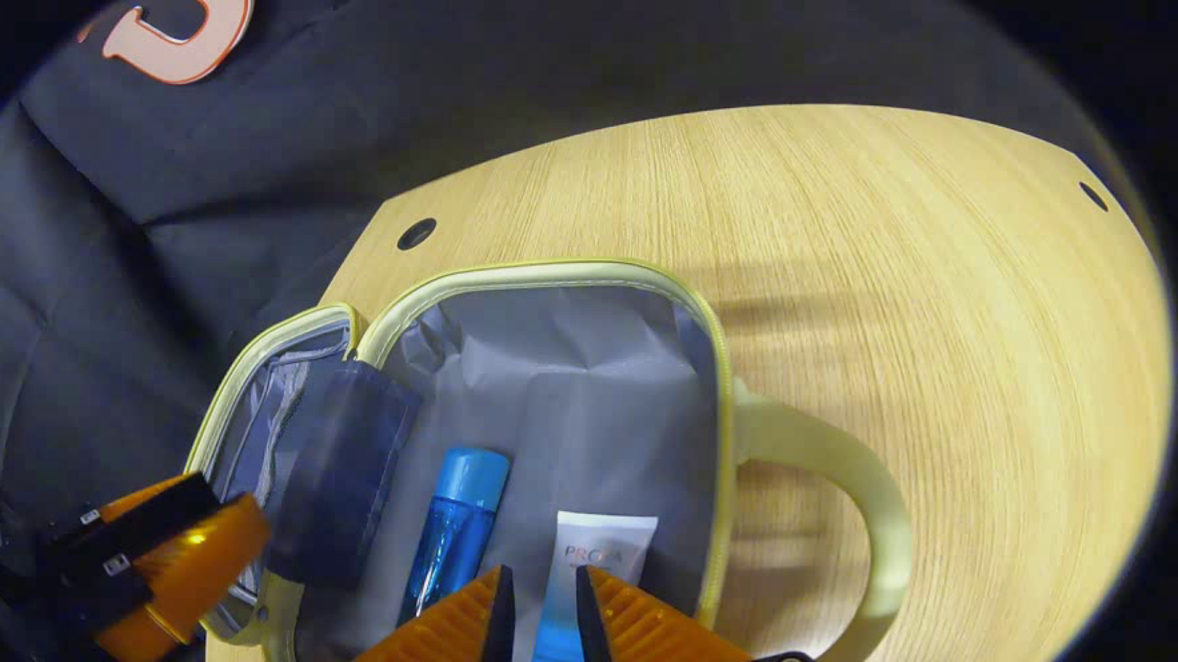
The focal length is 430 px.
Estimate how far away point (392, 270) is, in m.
0.42
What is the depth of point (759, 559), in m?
0.17
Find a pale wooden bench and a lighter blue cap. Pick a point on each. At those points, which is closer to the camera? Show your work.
Pale wooden bench: at (874, 292), depth ≈ 18.8 cm
Lighter blue cap: at (476, 475), depth ≈ 23.1 cm
Compare the depths: 18.8 < 23.1
Closer: pale wooden bench
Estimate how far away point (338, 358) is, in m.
0.33
